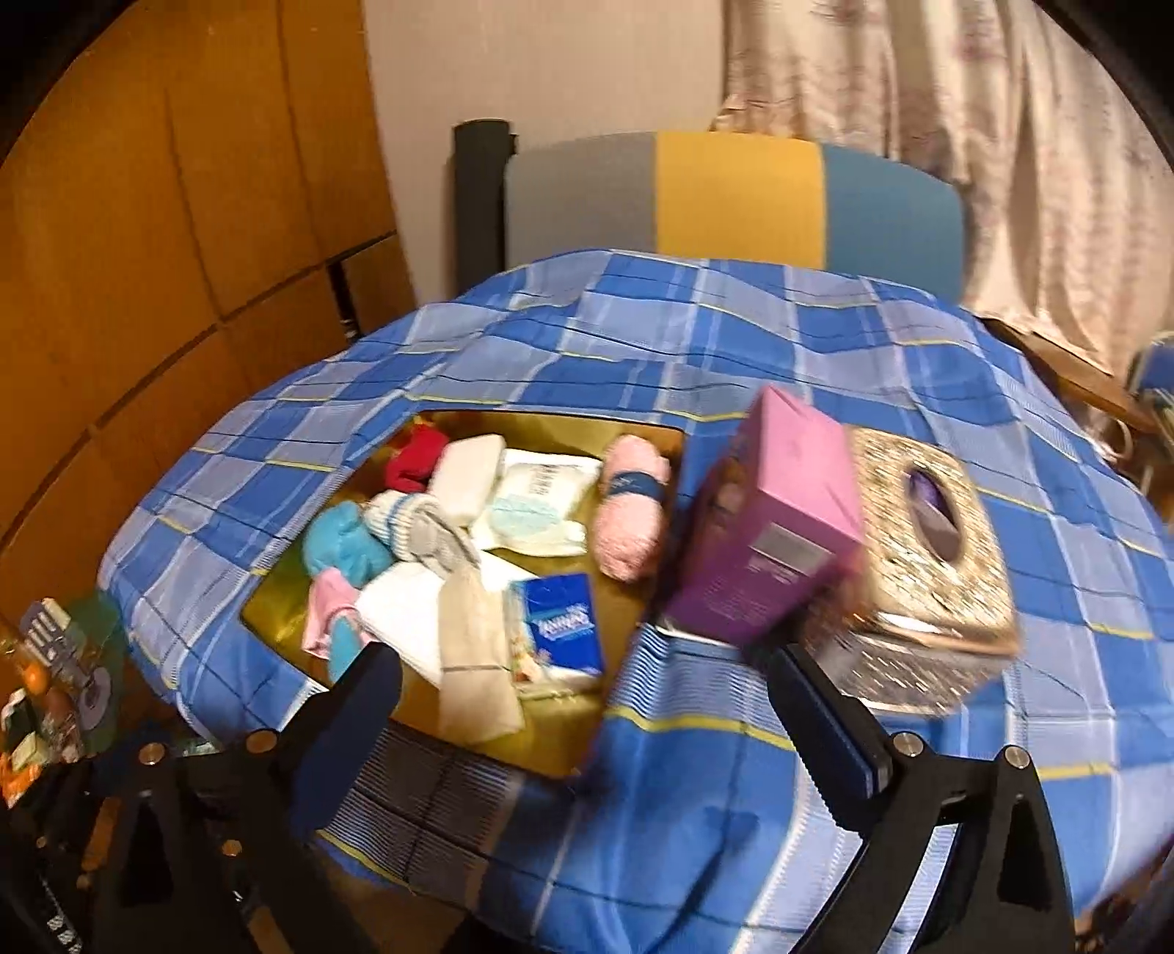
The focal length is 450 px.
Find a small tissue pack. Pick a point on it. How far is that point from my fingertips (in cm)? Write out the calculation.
Where the fingertips would meet: pixel (587, 636), depth ≈ 12.9 cm
Small tissue pack: pixel (552, 630), depth ≈ 25.3 cm
Ahead = object depth - fingertip depth = 25.3 - 12.9 = 12.4 cm
Right of the fingertips ≈ -1.9 cm
Down from the fingertips ≈ 3.1 cm
Total distance = √(ahead² + right² + down²) = √(12.4² + (-1.9)² + 3.1²) = 12.9 cm
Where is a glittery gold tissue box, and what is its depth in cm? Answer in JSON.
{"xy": [919, 627], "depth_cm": 15.6}
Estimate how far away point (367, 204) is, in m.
1.023
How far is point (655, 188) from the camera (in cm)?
79.9
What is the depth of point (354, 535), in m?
0.291
